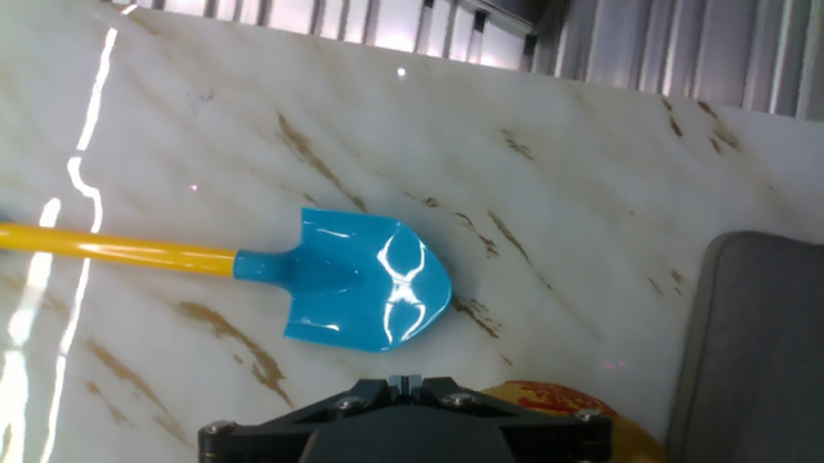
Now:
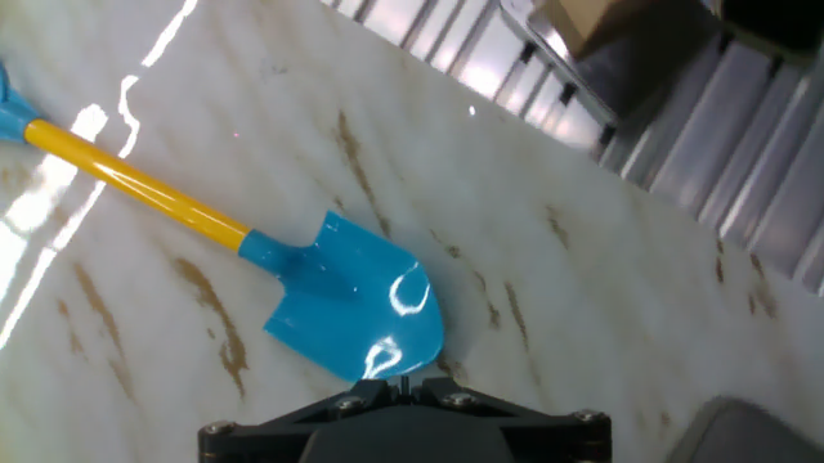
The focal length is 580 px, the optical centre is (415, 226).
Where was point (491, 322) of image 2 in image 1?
[488, 252]
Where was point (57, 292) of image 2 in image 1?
[82, 376]
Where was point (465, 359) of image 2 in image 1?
[477, 294]
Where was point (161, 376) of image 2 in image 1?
[208, 415]
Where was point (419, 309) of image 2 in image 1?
[421, 267]
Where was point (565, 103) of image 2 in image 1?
[481, 30]
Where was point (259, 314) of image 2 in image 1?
[276, 324]
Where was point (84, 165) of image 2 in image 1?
[63, 250]
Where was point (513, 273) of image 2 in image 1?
[491, 201]
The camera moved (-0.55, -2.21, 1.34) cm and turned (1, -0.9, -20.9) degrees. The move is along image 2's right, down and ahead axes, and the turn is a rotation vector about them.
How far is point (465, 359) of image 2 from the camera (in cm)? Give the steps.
Match in image 1: (477, 294)
Lens distortion: small
Without the rotation = (477, 294) rotated by (-1, 0.9, 20.9) degrees = (456, 324)
Disparity in y = 324 - 359 = -35 px
Pixels from centre = 324 - 226 = 98 px
Depth = (focal length * move down - pixels from centre * move ahead) / disparity = (580 * (-2.21) - 98 * 1.34) / (-35) = (-1281.8 - 131.32) / (-35) = -1413.12 / (-35) = 40.4 cm
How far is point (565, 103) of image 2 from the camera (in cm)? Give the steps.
Match in image 1: (481, 30)
Lens distortion: small
Without the rotation = (481, 30) rotated by (-1, 0.9, 20.9) degrees = (553, 78)
Disparity in y = 78 - 103 = -25 px
Pixels from centre = 78 - 226 = -148 px
Depth = (focal length * move down - pixels from centre * move ahead) / disparity = (580 * (-2.21) - (-148) * 1.34) / (-25) = (-1281.8 - (-198.32)) / (-25) = -1083.48 / (-25) = 43.3 cm
